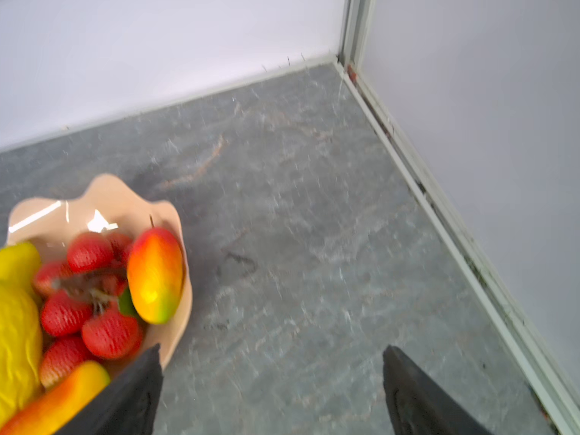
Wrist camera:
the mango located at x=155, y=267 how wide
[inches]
The mango located at x=155, y=267 measures 1.8 in across.
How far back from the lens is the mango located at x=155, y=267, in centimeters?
The mango located at x=155, y=267 lies at roughly 21.8 cm from the camera.
